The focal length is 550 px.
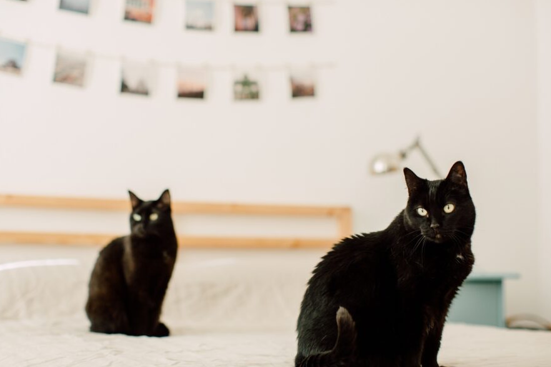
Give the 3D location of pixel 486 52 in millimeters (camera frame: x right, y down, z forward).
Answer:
(1217, -759, 3207)

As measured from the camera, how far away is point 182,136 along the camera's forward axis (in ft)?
9.64

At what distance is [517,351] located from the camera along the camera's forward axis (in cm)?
146

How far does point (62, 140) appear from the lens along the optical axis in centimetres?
277

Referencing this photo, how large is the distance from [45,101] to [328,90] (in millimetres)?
1500

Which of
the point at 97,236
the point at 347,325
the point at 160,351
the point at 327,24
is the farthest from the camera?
the point at 327,24

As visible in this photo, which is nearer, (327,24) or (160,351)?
(160,351)

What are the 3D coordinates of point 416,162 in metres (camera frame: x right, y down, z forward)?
(0.79, -0.12, 3.10)

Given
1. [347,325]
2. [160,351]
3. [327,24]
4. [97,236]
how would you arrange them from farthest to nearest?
[327,24] > [97,236] > [160,351] > [347,325]

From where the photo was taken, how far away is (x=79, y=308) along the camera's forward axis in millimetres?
2261

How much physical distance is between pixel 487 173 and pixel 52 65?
240cm

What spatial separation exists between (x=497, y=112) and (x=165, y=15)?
194 cm

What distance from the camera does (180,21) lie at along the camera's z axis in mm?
3012

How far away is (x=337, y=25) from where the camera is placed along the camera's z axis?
10.3ft

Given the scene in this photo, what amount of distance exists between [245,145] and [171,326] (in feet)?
3.79

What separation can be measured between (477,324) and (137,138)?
74.9 inches

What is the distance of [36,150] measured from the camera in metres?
2.72

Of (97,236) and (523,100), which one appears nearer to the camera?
(97,236)

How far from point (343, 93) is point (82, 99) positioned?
1.41m

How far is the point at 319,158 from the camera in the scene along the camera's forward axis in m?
3.06

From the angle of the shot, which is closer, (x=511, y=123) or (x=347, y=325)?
(x=347, y=325)

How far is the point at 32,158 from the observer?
2705 millimetres

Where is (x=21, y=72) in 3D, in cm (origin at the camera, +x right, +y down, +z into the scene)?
(-127, -56, 273)
